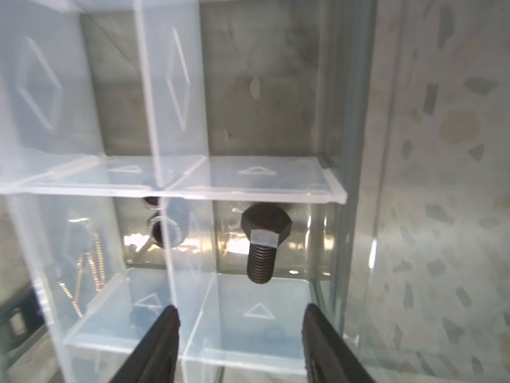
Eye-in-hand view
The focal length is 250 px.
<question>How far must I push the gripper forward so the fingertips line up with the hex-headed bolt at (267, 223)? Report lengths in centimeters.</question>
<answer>about 5 centimeters</answer>
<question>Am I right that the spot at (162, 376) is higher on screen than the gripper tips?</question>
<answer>no</answer>
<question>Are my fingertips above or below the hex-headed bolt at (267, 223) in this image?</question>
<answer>below</answer>
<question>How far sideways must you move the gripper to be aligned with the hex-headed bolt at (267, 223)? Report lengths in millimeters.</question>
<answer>15 millimeters to the right</answer>
